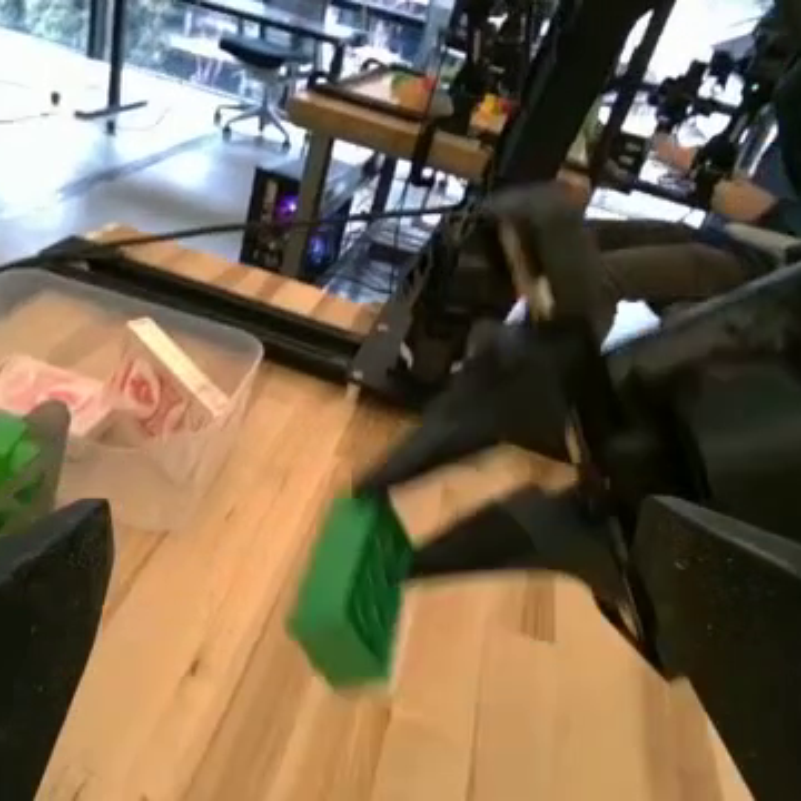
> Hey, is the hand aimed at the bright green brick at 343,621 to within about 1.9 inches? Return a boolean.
false
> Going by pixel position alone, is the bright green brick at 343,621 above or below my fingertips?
below
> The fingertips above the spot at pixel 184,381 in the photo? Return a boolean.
false
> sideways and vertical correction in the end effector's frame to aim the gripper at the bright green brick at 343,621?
left: 0.1 inches; down: 3.0 inches
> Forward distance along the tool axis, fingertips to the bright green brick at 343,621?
~3.2 inches
